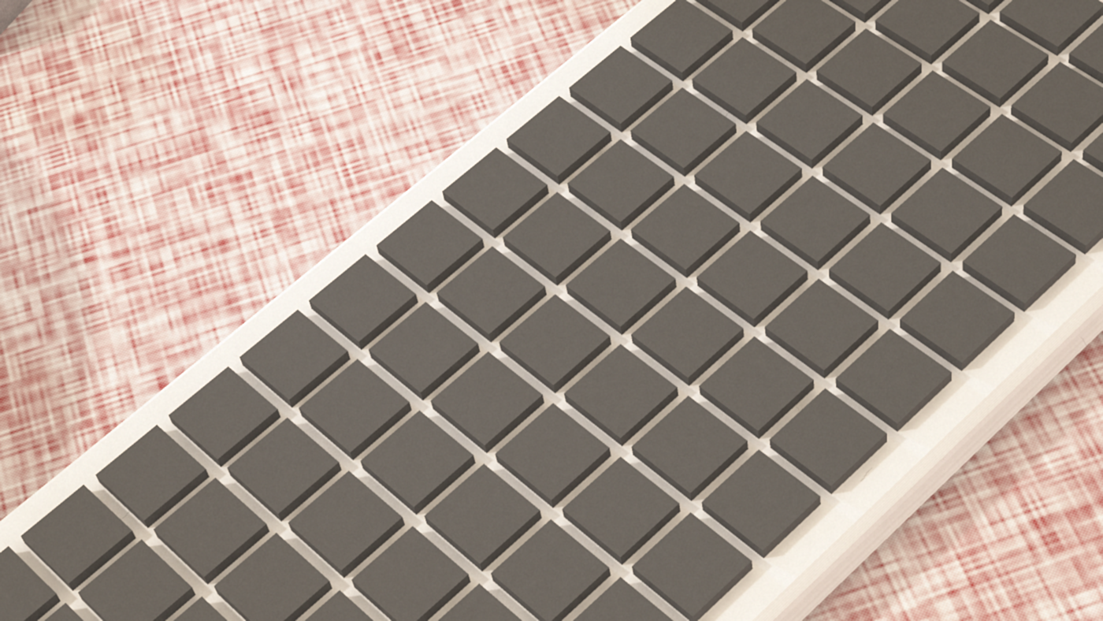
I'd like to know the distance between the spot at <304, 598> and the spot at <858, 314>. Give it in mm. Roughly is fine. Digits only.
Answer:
123
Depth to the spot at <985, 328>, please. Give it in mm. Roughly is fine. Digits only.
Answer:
486
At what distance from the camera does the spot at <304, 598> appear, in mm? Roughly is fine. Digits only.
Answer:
468
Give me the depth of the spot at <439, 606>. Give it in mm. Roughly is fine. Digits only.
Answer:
466
